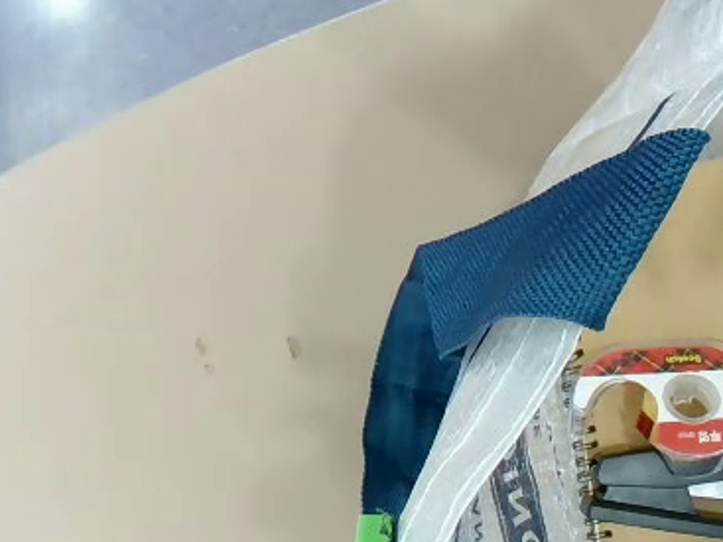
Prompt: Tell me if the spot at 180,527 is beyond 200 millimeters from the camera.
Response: yes

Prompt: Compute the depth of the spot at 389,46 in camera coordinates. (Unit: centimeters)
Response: 43.3 centimeters

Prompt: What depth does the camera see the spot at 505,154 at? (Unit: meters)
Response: 0.410 meters

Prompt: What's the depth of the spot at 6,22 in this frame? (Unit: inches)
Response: 66.0 inches

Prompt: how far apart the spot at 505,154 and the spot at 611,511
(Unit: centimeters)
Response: 21.1 centimeters

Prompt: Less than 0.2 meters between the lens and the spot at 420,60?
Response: no

